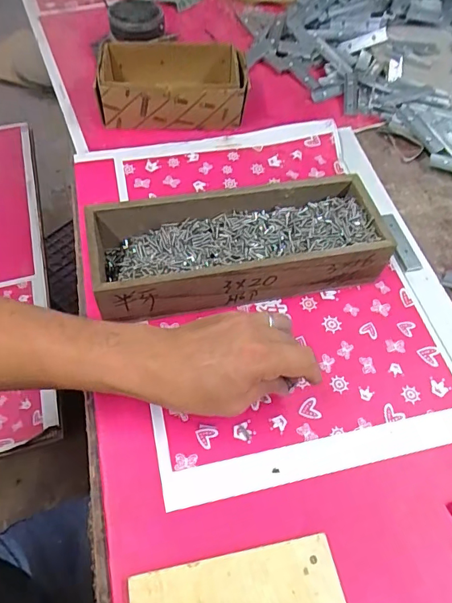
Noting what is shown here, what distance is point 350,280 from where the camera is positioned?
463 millimetres

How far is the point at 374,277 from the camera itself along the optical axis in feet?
1.563

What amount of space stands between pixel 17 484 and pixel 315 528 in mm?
905

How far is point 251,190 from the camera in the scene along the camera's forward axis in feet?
1.505

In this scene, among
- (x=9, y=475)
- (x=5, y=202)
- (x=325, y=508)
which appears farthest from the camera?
(x=9, y=475)

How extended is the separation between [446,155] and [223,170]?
286mm

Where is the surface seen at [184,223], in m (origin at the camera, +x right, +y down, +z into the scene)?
(-0.042, -0.079, 0.462)

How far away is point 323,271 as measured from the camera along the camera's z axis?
43.8 cm

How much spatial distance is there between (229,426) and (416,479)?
15.9 centimetres

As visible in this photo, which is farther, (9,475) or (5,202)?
(9,475)

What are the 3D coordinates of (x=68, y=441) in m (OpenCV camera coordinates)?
(-0.364, 0.322, 1.050)

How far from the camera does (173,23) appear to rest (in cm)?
72.8

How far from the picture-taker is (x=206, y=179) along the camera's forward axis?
0.554 meters

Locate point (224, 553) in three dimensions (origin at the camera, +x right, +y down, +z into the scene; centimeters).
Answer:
(-0.1, 18.2, 33.0)

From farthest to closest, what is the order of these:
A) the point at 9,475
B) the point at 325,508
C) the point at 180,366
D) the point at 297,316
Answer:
the point at 9,475
the point at 297,316
the point at 325,508
the point at 180,366

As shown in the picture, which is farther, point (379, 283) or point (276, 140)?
point (276, 140)

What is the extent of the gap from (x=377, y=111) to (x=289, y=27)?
20.7 centimetres

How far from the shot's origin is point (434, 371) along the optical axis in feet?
1.404

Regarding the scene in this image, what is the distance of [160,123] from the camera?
59.8 centimetres

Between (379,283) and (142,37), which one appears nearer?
(379,283)

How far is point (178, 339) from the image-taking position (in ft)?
1.070

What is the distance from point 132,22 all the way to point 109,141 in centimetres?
16.8

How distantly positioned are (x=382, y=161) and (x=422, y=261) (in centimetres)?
16.7
